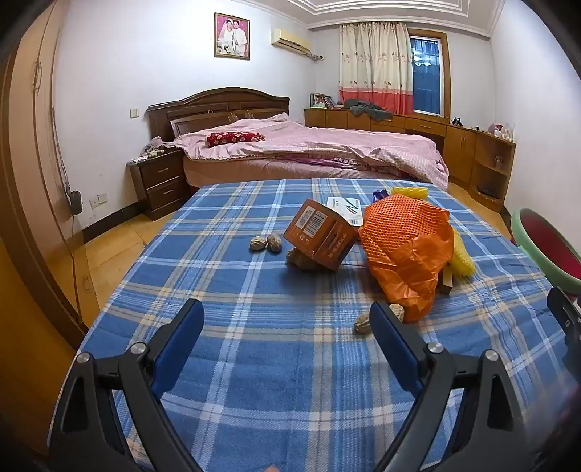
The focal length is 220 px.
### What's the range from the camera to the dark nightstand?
The camera is 1594 millimetres from the dark nightstand.

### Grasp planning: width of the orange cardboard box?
Approximately 58 millimetres.

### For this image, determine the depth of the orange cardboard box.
Approximately 191 millimetres.

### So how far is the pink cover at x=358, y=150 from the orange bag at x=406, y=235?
roughly 898 millimetres

